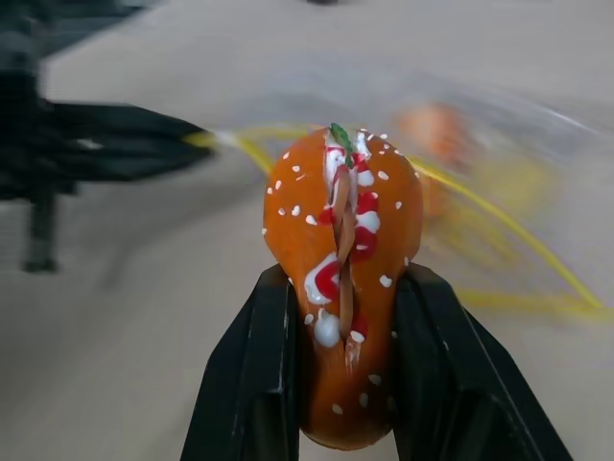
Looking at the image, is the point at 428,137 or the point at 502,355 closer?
the point at 502,355

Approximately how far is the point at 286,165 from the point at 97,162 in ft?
0.494

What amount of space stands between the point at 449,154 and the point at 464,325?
187 millimetres

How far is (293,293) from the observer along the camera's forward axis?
0.243 feet

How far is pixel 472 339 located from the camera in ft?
0.203

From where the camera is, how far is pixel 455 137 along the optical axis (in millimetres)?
237

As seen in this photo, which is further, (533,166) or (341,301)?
(533,166)

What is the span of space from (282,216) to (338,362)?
31 mm

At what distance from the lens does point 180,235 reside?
0.742 feet

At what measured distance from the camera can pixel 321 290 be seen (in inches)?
2.66

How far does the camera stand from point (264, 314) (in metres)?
0.067

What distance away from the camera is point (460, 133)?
0.238 meters

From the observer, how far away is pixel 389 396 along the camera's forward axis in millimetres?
67

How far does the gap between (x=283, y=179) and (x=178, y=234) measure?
0.521 ft

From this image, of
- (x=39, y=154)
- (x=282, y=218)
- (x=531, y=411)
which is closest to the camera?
(x=531, y=411)

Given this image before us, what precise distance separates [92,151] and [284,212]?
0.159 meters

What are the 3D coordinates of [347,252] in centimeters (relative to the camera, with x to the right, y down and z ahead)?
(0.8, 0.4, 6.9)

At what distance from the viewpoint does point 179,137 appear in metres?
0.203

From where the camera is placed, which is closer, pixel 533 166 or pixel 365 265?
pixel 365 265

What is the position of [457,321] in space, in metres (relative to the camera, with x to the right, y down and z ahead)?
(0.026, 0.015, 0.064)

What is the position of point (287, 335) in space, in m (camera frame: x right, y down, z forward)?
(-0.002, 0.017, 0.063)

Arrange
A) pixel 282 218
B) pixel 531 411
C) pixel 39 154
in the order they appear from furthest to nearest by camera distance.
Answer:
pixel 39 154 > pixel 282 218 > pixel 531 411
